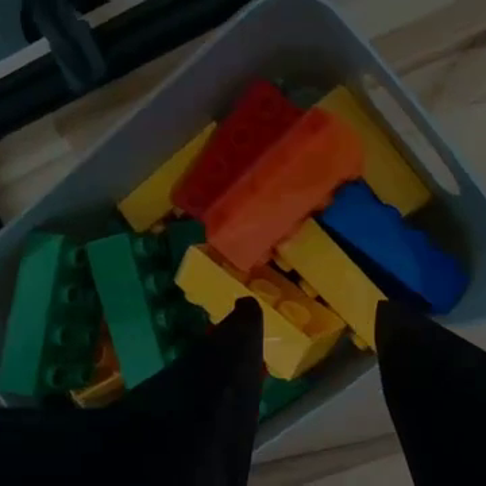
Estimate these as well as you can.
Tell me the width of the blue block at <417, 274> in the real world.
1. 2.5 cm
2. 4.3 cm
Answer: 1. 2.5 cm
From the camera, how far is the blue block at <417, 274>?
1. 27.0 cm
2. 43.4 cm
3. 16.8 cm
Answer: 3. 16.8 cm
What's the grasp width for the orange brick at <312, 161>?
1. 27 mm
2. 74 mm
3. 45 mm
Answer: 1. 27 mm
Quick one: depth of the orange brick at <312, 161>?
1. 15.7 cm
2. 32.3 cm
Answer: 1. 15.7 cm
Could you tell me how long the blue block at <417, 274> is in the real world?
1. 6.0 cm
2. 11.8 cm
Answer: 1. 6.0 cm
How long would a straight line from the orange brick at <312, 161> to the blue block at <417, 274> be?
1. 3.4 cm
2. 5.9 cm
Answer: 2. 5.9 cm
